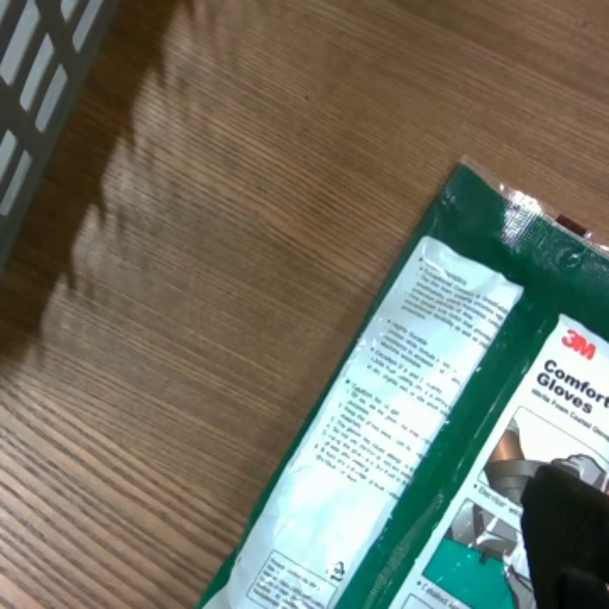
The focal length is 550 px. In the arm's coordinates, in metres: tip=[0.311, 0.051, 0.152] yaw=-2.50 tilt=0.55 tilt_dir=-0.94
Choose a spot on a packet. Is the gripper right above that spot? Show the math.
Packet: at (506, 373)
Going straight down, the gripper lands at: (239, 408)
Error right in the image ≈ 0.120 m
Error up in the image ≈ 0.018 m
Image right, in the arm's axes = (cos(yaw), sin(yaw)) = (cos(-2.50), sin(-2.50)) = (-0.801, -0.598)
Image up, in the arm's axes = (-sin(yaw), cos(yaw)) = (0.598, -0.801)
Move = error right * image right + error up * image up = 0.120 * (-0.801, -0.598) + 0.018 * (0.598, -0.801) = (-0.085, -0.086) m
New position = tip + move = (0.311, 0.051) + (-0.085, -0.086) = (0.226, -0.035) m
Length of the move = sqrt((-0.085)^2 + (-0.086)^2) = 0.121 m
Lined up (within 0.02 m)? 0.121 >= 0.02, so no
